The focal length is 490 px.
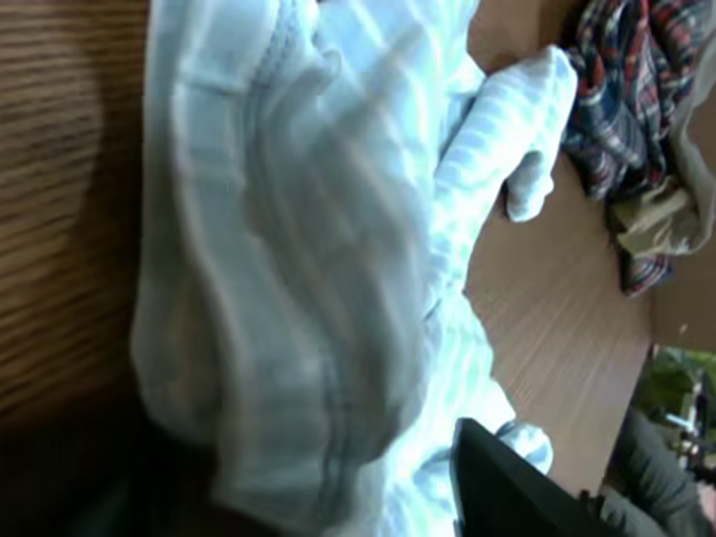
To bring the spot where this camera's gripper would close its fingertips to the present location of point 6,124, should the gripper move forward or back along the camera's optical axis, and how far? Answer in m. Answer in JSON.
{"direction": "back", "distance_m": 0.020}

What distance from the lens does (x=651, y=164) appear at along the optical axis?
1.315 feet

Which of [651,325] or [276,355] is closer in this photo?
[276,355]

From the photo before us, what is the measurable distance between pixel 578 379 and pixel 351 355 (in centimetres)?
36.7

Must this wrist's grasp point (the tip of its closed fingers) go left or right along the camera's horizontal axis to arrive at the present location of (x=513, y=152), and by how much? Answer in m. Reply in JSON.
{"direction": "right", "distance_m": 0.066}

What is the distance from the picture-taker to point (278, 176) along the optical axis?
9.5cm

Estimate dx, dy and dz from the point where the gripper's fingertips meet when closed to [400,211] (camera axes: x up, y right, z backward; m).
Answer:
(0.045, 0.017, -0.002)

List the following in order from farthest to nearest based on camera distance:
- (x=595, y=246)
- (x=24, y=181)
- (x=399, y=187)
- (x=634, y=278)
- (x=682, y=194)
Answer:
(x=634, y=278)
(x=682, y=194)
(x=595, y=246)
(x=399, y=187)
(x=24, y=181)

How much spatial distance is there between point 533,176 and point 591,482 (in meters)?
0.402

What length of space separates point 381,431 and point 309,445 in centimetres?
1.3

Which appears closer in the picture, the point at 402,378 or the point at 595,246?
the point at 402,378

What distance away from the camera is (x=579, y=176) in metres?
0.348

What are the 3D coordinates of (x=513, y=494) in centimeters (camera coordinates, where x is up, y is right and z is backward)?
(-3.1, 2.1, -6.8)

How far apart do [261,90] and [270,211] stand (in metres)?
0.026

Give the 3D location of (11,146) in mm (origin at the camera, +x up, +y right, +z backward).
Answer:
(20, -58, -76)

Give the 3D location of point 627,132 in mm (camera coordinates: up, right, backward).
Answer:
(87, 171, -321)

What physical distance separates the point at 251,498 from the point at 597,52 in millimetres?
274

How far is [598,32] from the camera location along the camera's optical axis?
26.7 cm

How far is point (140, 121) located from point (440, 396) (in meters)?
0.140

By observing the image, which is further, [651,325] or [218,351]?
[651,325]

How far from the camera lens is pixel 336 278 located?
92 millimetres

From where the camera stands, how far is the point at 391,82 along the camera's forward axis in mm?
112

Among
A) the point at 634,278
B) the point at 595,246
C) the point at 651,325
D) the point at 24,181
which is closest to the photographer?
the point at 24,181

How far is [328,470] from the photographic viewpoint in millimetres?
89

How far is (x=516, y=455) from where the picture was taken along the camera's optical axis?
7.9cm

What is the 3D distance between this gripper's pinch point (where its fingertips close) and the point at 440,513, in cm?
13.1

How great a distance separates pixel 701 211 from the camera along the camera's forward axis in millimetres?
443
